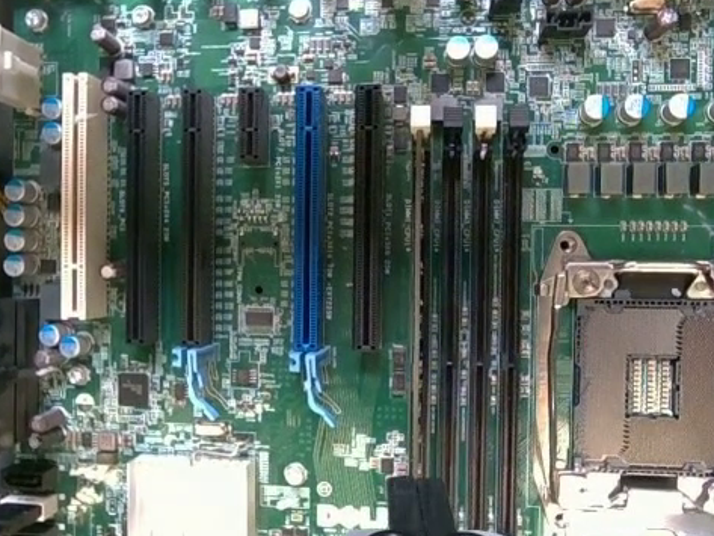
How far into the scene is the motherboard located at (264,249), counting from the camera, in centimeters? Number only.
21.4
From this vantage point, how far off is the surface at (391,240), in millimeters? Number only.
208
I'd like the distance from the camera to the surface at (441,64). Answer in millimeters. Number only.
206
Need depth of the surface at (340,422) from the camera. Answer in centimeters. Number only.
21.1
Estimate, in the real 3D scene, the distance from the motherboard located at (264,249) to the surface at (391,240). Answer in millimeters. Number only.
46
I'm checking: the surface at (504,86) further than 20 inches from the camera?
Nope
